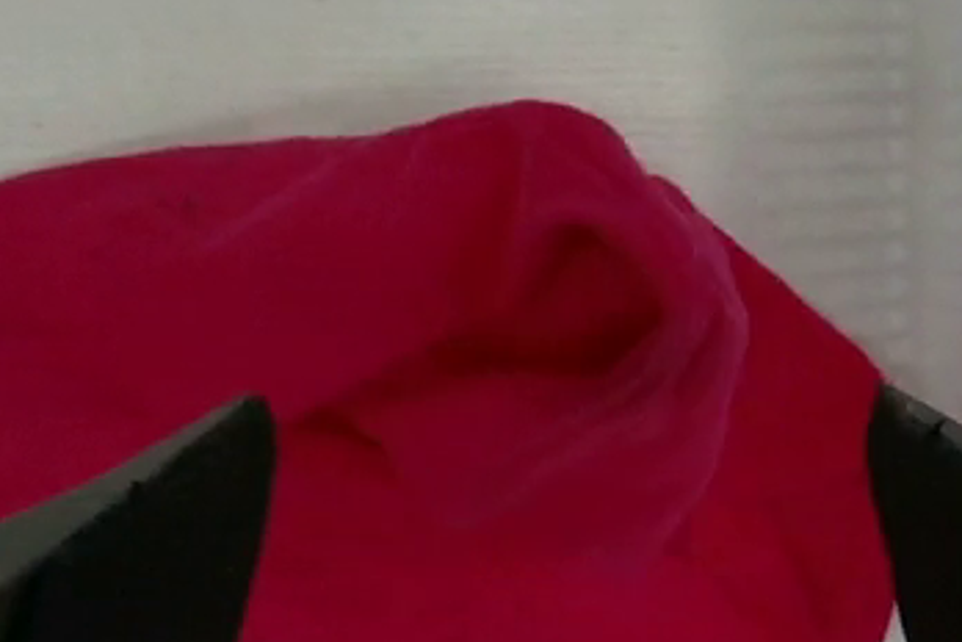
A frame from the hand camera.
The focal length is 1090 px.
forward gap from the fingertips along the tool axis to the red fabric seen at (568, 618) - 0.045 meters
